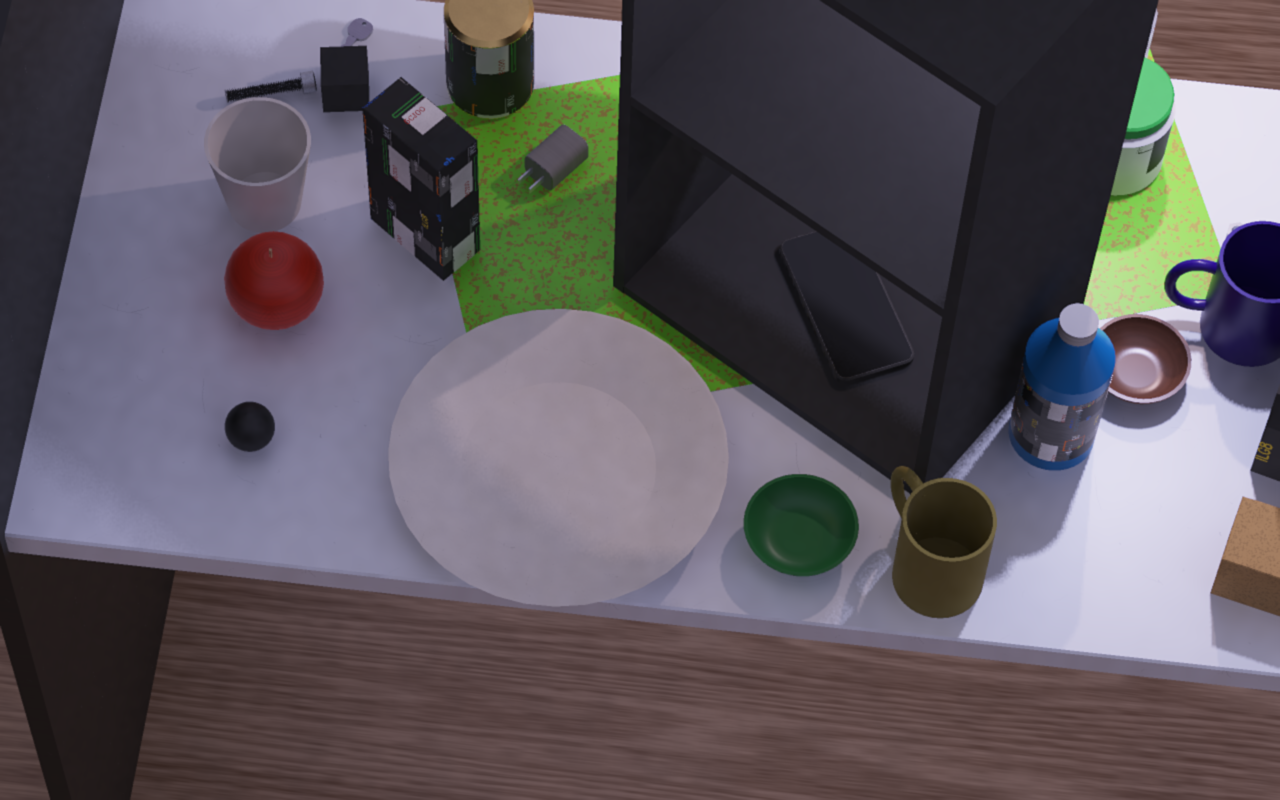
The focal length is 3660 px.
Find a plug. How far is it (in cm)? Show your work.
Location: (555, 158)
Endpoints: (533, 177), (579, 136)
Size in pixels = sqrt((579 - 533)^2 + (177 - 136)^2) = 62 px
Physical size: about 5.1 cm
Distance from the camera = focal length * physical size / size in pixels = 3660 * 5.1 / 62 = 301.1 cm
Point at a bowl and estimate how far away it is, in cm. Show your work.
Location: (1147, 358)
Endpoints: (1142, 314), (1153, 402)
Size in pixels = sqrt((1153 - 1142)^2 + (402 - 314)^2) = 89 px
Physical size: about 7.4 cm
Distance from the camera = focal length * physical size / size in pixels = 3660 * 7.4 / 89 = 304.3 cm
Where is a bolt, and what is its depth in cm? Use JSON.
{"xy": [275, 87], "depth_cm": 305.8}
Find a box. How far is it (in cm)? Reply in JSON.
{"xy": [422, 178], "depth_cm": 287.4}
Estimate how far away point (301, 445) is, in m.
2.904
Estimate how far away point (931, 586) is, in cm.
279.7
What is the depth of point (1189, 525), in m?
2.886
